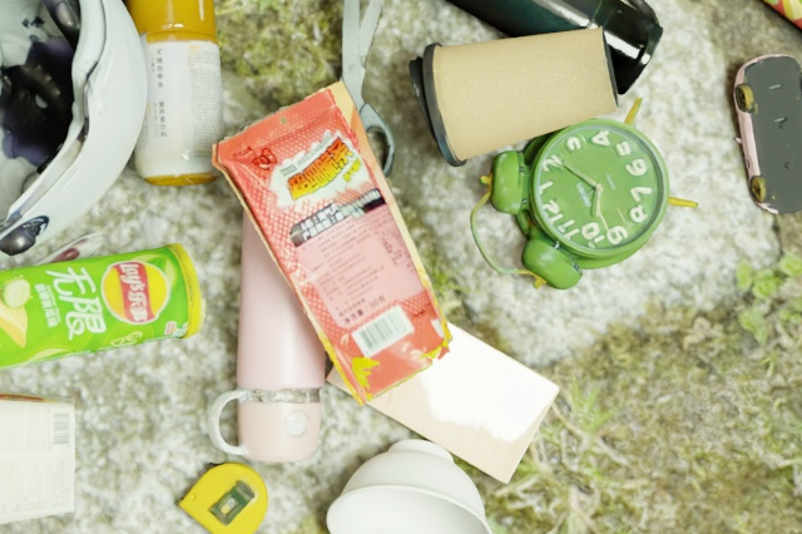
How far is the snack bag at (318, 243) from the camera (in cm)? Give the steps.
Edges: (275, 112), (420, 373)
True size across the line of sight ≈ 20.8 cm
Size in pixels = √((420 − 275)² + (373 − 112)²) = 299 px
Focal length ≈ 1150 px
Distance from the camera = focal length × true size / size in pixels = 1150 × 20.8 / 299 = 80.0 cm
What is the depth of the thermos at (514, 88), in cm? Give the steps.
Edges: (425, 112), (608, 48)
True size across the line of sight ≈ 14.0 cm
Size in pixels = √((608 − 425)² + (112 − 48)²) = 194 px
Distance from the camera = focal length × true size / size in pixels = 1150 × 14.0 / 194 = 83.0 cm
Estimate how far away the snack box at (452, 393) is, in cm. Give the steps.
Edges: (372, 398), (511, 478)
True size across the line of sight ≈ 12.0 cm
Size in pixels = √((511 − 372)² + (478 − 398)²) = 160 px
Distance from the camera = focal length × true size / size in pixels = 1150 × 12.0 / 160 = 86.2 cm
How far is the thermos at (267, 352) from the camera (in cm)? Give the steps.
Edges: (253, 223), (215, 446)
True size across the line of sight ≈ 16.5 cm
Size in pixels = √((253 − 215)² + (446 − 223)²) = 226 px
Distance from the camera = focal length × true size / size in pixels = 1150 × 16.5 / 226 = 84.0 cm
